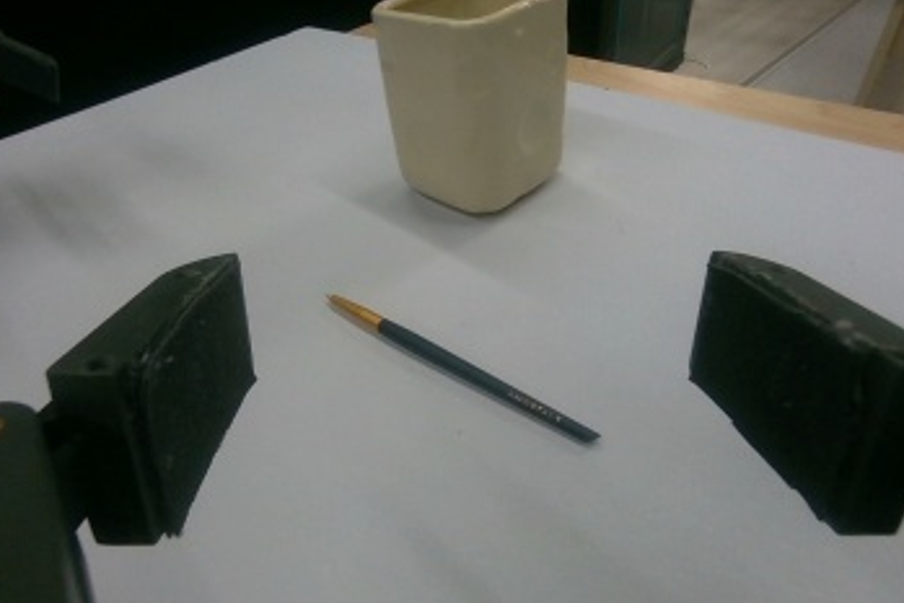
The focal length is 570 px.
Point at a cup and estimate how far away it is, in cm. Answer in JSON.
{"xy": [472, 42], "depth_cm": 25.6}
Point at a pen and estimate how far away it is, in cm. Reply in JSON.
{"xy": [410, 342], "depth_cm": 25.0}
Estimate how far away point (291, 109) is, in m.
0.486
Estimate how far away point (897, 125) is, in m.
0.389
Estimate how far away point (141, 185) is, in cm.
41.0
